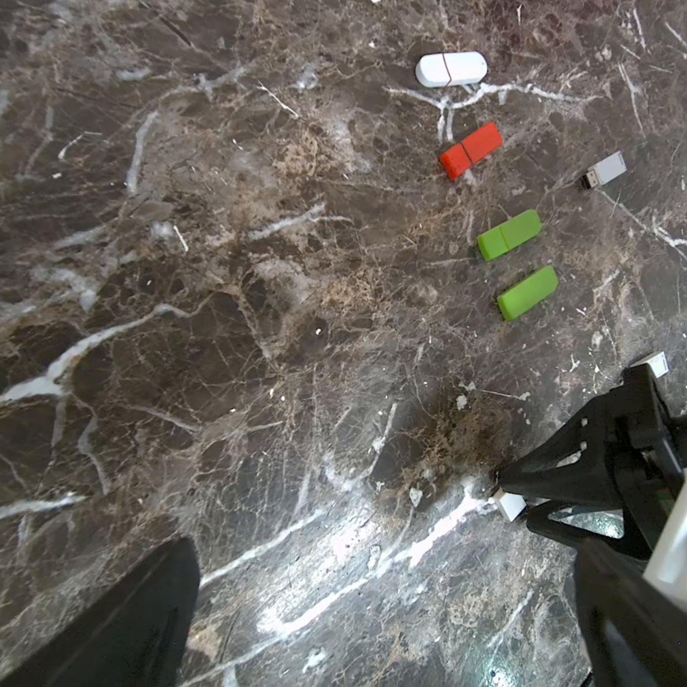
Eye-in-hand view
Input: how far left-right is the uncapped drive at (604, 170) relative to the hand
A) right 19.2 cm B) left 19.2 cm
Output: A
Input: Distance the end effector must still advance to draw level with the uncapped drive at (604, 170)?
A) 15.5 cm B) 29.4 cm
Output: B
